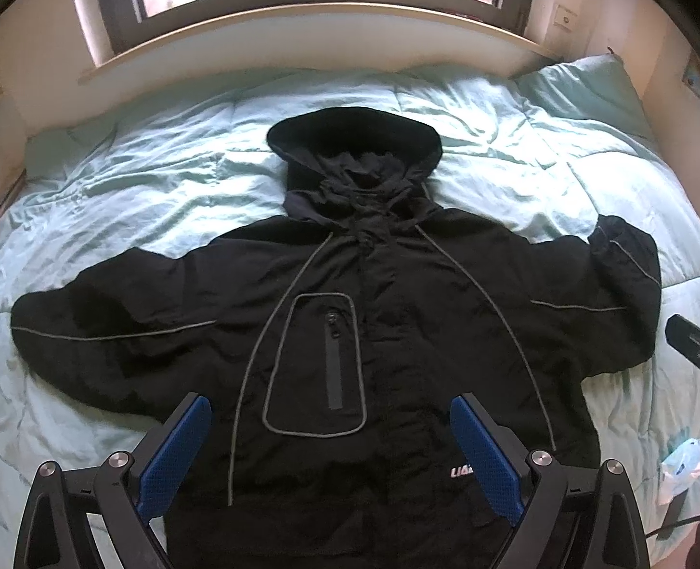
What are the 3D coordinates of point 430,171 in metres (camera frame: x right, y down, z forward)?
(0.134, -0.189, 0.456)

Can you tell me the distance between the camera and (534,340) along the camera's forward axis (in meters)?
0.33

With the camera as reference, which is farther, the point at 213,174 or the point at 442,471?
the point at 213,174

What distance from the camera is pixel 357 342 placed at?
1.135 feet

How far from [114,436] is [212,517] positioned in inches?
6.61

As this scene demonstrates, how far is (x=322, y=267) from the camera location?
1.267 ft

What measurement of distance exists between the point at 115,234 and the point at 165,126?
11.96 inches

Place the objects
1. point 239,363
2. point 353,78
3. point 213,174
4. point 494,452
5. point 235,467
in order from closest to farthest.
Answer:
point 494,452
point 235,467
point 239,363
point 213,174
point 353,78

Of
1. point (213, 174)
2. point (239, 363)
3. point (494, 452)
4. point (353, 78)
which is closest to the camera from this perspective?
point (494, 452)

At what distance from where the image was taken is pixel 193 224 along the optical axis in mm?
417

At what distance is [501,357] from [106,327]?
53.3 cm

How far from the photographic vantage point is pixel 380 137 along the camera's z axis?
45.4 cm

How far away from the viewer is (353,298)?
1.217ft

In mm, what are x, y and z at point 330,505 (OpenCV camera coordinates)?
(-18, 229, 247)

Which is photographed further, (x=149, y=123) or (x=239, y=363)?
(x=149, y=123)

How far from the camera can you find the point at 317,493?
0.831 ft

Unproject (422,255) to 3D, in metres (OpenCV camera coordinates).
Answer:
(0.098, -0.040, 0.395)

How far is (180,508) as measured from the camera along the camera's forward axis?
224mm

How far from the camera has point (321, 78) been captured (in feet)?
1.91

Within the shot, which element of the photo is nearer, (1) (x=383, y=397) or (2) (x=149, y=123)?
(1) (x=383, y=397)

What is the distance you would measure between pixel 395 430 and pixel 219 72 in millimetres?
846

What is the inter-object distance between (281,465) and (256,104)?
67.7 centimetres

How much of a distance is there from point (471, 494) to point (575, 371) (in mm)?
208
